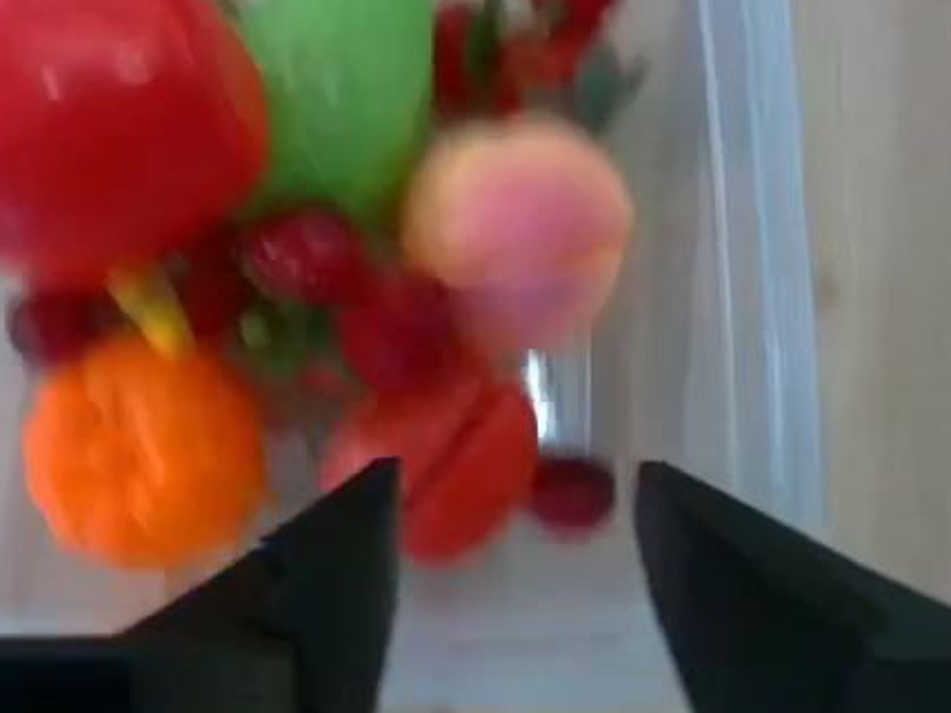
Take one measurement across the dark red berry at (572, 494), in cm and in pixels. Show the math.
Real span ≈ 1.9 cm
Endpoints: (563, 535), (582, 458)
Span in the image = sqrt((582 - 563)^2 + (535 - 458)^2) = 79 px
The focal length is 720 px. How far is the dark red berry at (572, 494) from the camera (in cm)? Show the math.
Depth = focal length * real span / span in the image = 720 * 1.9 / 79 = 17.3 cm
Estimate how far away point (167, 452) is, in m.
0.144
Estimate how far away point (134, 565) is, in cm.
14.9
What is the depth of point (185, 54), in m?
0.117
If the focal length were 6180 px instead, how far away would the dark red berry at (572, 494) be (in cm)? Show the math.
Depth = focal length * real span / span in the image = 6180 * 1.9 / 79 = 148.6 cm
